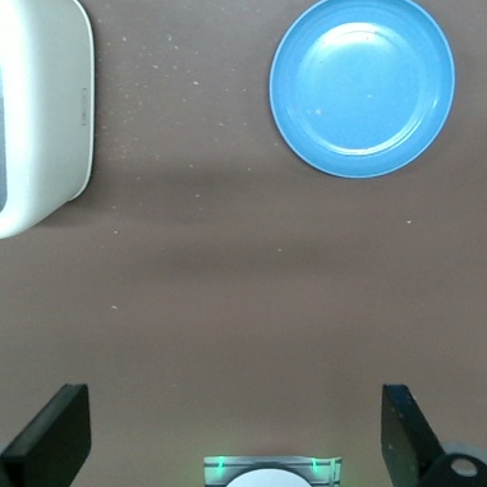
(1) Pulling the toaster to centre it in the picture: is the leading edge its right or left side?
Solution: Right.
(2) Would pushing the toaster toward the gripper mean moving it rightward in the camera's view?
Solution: Yes.
